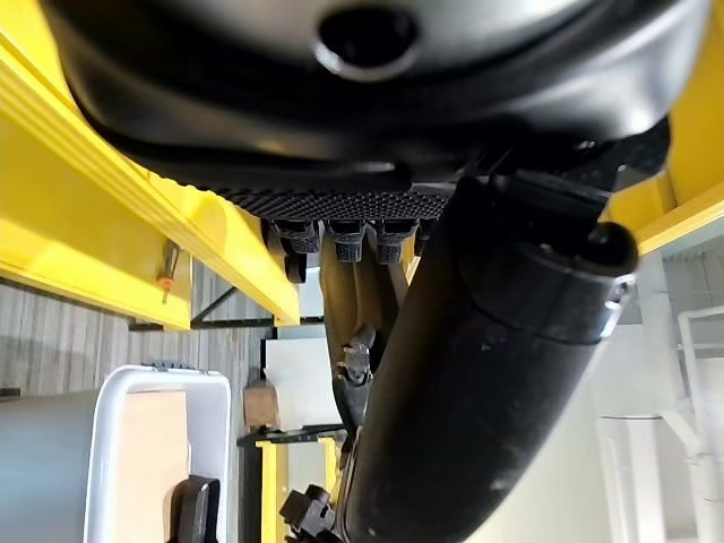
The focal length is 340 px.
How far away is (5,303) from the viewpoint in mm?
784

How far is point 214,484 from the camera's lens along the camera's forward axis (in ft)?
2.539

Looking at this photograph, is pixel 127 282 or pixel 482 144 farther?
pixel 127 282

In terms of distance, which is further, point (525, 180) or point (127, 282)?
point (127, 282)

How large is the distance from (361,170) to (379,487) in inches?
3.11

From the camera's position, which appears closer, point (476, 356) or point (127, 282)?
point (476, 356)

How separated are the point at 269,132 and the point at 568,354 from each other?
68mm

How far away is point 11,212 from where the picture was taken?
60.9 centimetres

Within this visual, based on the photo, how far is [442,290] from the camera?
2.63 inches

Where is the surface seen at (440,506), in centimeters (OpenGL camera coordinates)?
(1.5, -5.5, -8.5)

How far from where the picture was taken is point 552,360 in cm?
6.5

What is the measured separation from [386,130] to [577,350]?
5.3 centimetres

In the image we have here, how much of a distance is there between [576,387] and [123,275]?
41.84 inches

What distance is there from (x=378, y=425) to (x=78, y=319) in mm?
1256

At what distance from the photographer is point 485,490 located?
0.267 ft

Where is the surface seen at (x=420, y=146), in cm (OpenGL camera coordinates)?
(0.7, 2.4, -6.1)

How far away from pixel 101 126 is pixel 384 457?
9.2 centimetres

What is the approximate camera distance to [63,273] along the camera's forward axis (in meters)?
0.711

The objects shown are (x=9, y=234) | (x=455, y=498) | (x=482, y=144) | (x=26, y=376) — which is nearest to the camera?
(x=482, y=144)

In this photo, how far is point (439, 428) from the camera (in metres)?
0.077

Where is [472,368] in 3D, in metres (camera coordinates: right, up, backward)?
(0.019, -0.017, -0.071)

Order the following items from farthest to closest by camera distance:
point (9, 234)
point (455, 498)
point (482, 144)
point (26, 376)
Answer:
point (26, 376) > point (9, 234) > point (455, 498) > point (482, 144)

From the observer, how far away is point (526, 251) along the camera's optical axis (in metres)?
0.060
